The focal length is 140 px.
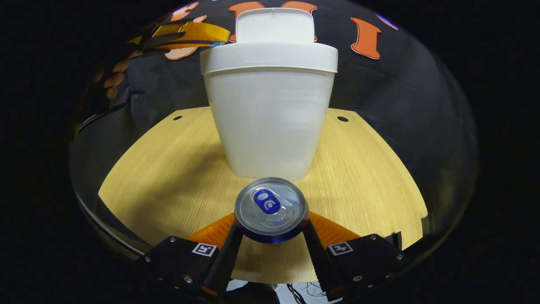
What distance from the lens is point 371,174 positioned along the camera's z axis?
26.0 cm

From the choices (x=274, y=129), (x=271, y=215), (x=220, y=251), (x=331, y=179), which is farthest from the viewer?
(x=331, y=179)

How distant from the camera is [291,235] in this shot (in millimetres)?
97

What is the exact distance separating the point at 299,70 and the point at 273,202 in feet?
0.519

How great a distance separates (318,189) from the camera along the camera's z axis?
0.243 metres

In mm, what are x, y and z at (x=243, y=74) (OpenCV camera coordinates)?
(-31, -103, 135)

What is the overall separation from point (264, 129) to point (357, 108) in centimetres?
59.5

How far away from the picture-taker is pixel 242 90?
0.150 meters

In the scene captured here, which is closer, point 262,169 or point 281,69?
point 281,69

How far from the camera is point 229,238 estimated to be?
0.087m

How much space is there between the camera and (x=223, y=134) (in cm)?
20.4

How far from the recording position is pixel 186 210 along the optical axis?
0.668 feet

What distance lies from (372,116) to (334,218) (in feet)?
1.991

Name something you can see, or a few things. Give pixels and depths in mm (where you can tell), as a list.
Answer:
- round wooden table (167,168): 285 mm
- bin (267,108): 166 mm
- pop can (271,209): 107 mm
- lid (276,25)

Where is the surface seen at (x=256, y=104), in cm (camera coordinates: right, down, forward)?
(-1.7, -6.8, 16.3)

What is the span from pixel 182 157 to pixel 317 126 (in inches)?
13.21

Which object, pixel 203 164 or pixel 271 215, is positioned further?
pixel 203 164

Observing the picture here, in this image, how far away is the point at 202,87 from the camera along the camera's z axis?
0.549m
